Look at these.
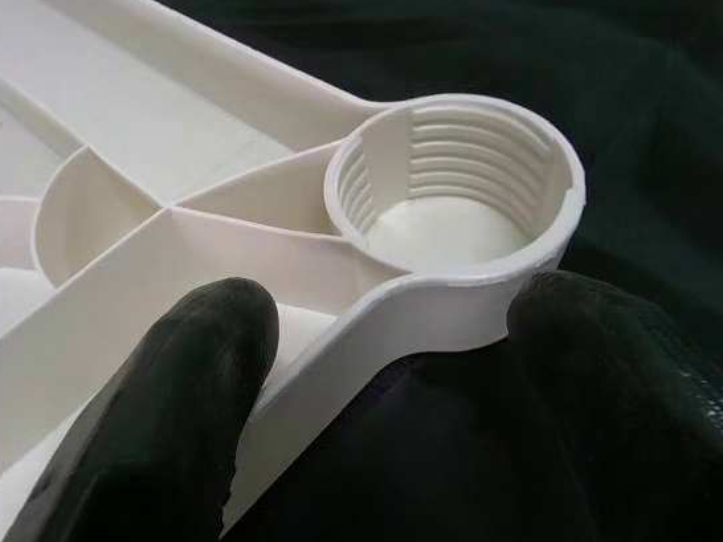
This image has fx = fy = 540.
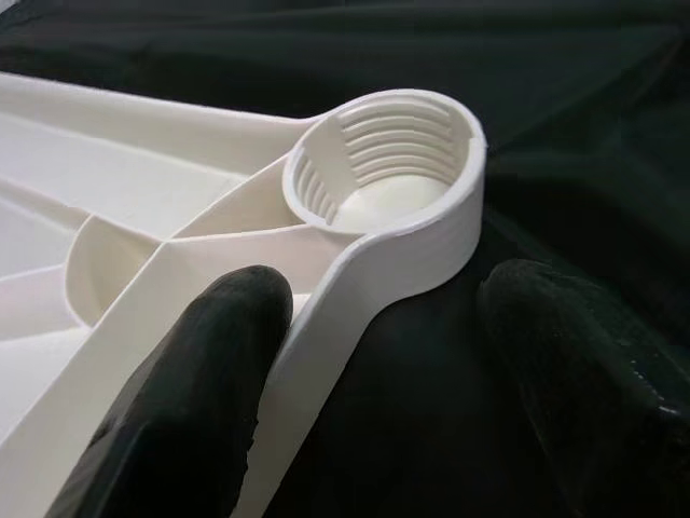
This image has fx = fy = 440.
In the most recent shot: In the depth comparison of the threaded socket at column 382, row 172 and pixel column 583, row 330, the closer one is pixel column 583, row 330.
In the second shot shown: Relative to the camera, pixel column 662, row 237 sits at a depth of 9.8 centimetres.
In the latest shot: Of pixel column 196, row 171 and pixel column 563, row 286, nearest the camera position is pixel column 563, row 286.
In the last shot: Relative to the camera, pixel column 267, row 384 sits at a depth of 8.8 centimetres.
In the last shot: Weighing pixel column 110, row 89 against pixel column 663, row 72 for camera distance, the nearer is pixel column 663, row 72.
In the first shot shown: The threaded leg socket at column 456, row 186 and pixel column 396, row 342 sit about 4.9 centimetres from each other.
